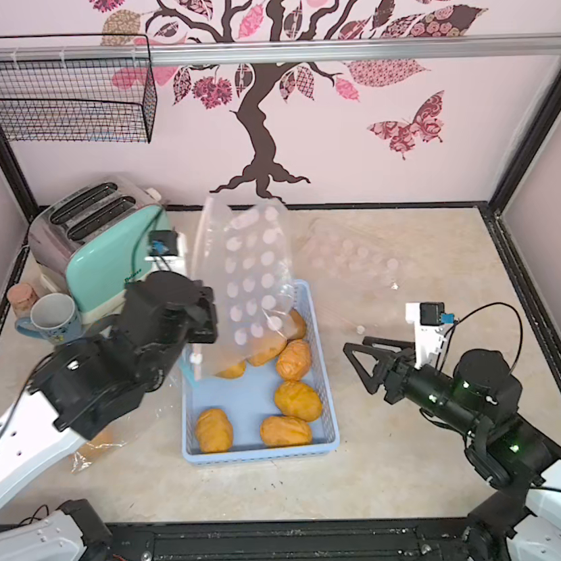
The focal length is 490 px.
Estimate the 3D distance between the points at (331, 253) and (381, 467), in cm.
46.2
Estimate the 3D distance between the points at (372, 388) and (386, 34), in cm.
67.1
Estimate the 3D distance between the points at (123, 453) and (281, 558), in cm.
31.0
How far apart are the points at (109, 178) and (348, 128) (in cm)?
54.4
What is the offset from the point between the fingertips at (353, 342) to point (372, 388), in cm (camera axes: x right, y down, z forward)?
1.0, 5.0, -7.5
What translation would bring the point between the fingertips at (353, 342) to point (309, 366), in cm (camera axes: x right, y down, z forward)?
-4.1, 8.0, 19.0
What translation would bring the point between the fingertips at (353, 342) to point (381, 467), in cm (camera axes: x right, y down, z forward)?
6.9, 23.2, 9.3
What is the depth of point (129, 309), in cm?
47.6
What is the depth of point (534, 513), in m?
0.56
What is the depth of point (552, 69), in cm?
101.4
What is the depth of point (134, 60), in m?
0.91
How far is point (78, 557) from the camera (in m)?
0.63
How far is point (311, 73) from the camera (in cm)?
101.4
